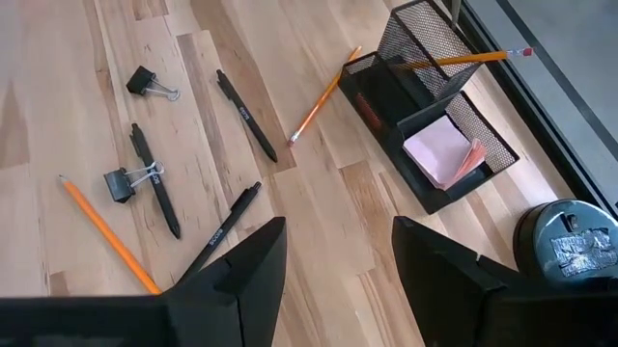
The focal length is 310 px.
How far past the fingertips, in the pointing direction, is the orange pencil at x=463, y=59? -> about 238 millimeters
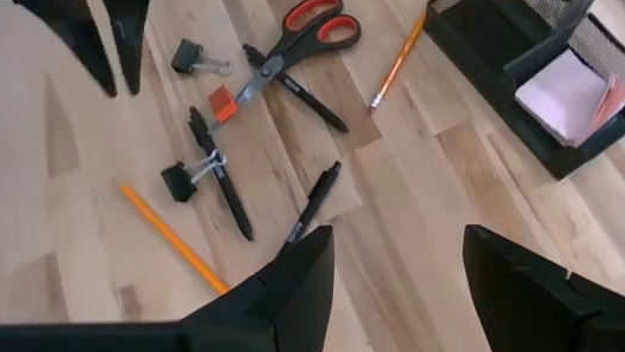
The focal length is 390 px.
How far past the fingertips, in the pointing direction, is the orange pencil at x=173, y=238? -> about 192 millimeters
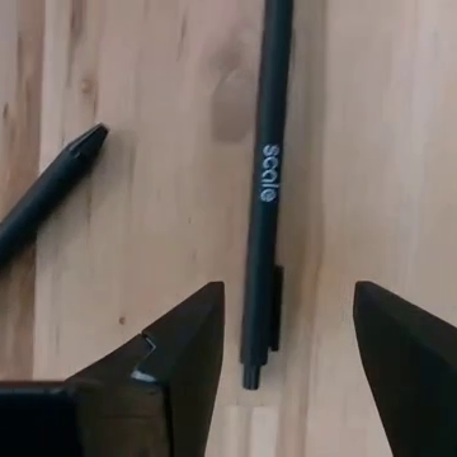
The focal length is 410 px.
How far past the fingertips, in the pointing direction, is the slim black plastic pen at x=267, y=191? -> about 34 millimeters
